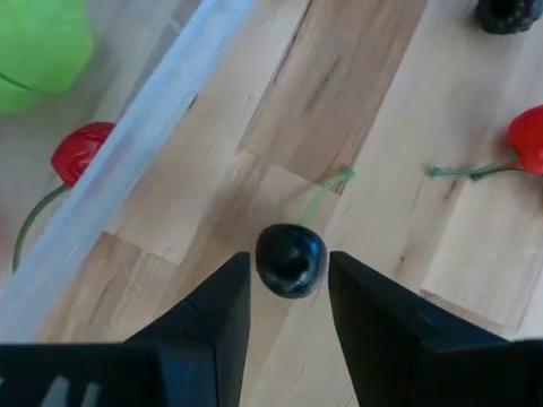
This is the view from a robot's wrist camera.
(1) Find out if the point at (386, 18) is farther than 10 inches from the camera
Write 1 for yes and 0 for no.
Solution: 0
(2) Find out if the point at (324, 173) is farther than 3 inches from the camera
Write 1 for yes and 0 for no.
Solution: 1
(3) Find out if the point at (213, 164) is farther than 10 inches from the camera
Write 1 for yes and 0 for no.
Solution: 0
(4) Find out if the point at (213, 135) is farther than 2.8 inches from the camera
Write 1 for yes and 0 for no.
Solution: 1
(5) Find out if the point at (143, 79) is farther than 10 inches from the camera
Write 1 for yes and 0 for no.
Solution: 0
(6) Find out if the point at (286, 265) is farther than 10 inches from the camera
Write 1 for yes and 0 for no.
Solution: 0
